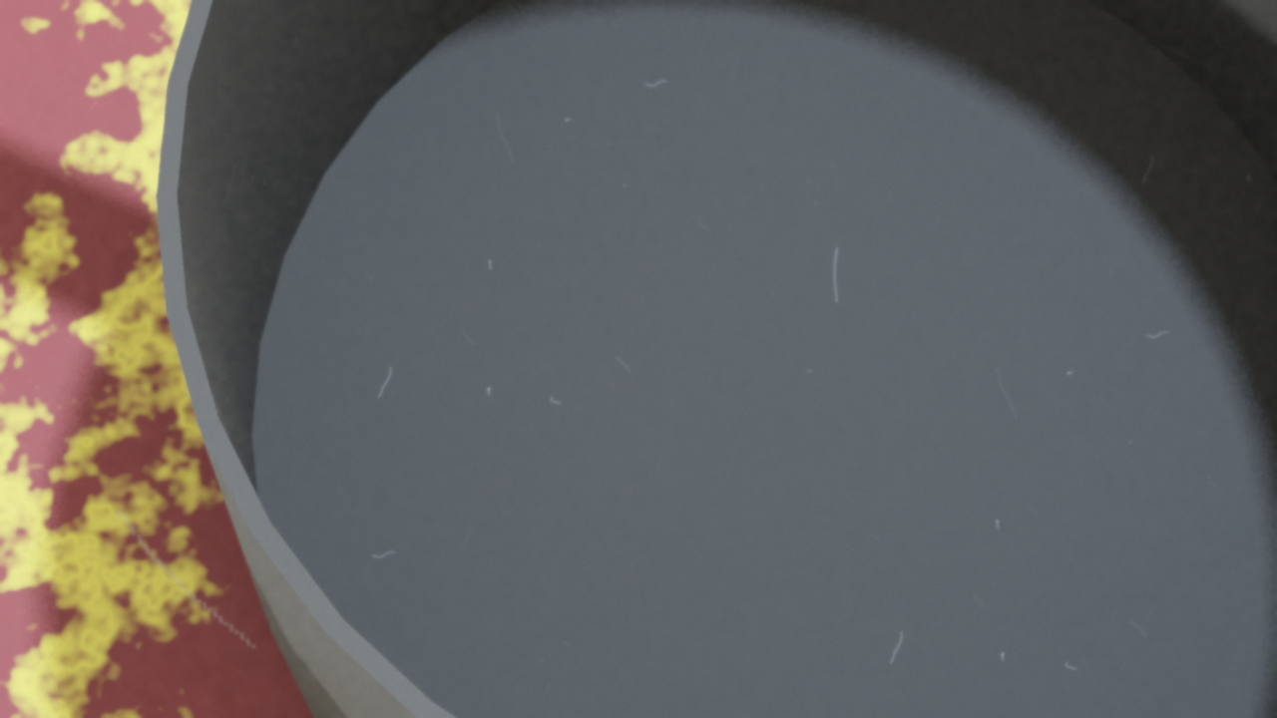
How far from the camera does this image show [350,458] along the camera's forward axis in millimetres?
637

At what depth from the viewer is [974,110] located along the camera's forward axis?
2.168 feet

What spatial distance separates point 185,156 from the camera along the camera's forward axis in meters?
0.539

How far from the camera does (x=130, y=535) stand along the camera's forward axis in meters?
0.635

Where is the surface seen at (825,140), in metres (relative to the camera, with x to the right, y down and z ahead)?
(0.033, -0.038, 0.658)

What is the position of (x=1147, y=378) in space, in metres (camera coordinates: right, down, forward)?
(0.087, 0.003, 0.645)

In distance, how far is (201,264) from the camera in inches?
22.12

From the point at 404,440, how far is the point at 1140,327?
5.02 inches

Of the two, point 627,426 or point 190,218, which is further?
point 627,426

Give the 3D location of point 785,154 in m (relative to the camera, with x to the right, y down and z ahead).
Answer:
(0.026, -0.036, 0.657)

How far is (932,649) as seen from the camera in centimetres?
62.9

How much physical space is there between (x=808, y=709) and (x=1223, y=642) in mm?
71

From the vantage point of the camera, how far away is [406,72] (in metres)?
0.659

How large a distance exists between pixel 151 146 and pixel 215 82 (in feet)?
0.339

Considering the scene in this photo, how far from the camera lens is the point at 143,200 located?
65.5cm

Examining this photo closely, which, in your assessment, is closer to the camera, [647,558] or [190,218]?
[190,218]

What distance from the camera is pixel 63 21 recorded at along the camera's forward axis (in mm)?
666

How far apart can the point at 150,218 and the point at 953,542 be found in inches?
5.88

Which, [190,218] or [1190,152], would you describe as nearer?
[190,218]

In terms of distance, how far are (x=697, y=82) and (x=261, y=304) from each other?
3.43 inches

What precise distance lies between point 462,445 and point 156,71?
89 mm
